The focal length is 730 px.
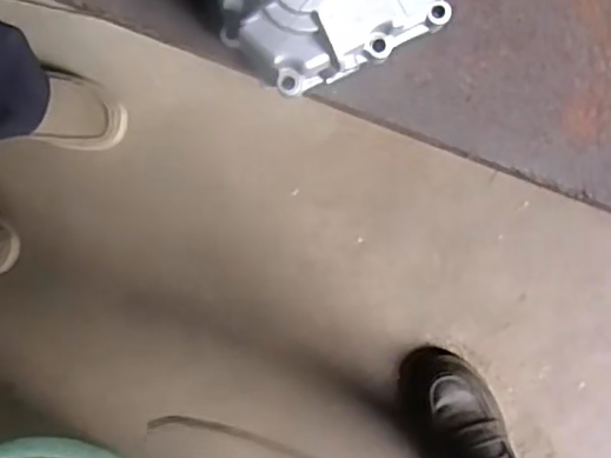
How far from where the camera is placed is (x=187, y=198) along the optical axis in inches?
41.41

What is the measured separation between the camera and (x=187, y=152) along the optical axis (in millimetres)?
1043

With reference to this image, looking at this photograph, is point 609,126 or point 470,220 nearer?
point 609,126

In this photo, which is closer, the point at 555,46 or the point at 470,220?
the point at 555,46

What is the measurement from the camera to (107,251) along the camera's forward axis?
3.465 ft

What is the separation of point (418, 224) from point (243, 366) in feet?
1.044

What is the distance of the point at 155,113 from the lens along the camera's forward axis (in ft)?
3.403

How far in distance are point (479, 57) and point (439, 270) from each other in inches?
18.14

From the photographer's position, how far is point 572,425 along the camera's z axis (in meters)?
1.031

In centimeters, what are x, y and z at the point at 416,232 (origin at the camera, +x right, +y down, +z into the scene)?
(15.2, 0.2, 101.6)

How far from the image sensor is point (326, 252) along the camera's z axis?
3.407 ft

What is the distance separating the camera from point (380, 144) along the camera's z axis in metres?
0.996

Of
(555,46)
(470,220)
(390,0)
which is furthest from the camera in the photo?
(470,220)

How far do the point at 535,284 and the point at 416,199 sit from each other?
201 mm

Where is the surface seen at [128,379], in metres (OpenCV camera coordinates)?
(-0.249, 0.208, 1.060)

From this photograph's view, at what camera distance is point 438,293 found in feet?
3.369

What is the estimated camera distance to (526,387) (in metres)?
1.031

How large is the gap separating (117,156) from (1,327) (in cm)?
29.0

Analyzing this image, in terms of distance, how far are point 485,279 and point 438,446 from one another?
232 millimetres

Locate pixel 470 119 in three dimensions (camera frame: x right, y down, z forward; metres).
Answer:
(0.139, -0.093, 0.613)

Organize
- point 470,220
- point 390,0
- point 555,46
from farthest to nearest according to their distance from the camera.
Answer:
point 470,220 → point 555,46 → point 390,0

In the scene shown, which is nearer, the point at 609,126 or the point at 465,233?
the point at 609,126

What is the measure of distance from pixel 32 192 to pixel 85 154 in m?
0.092
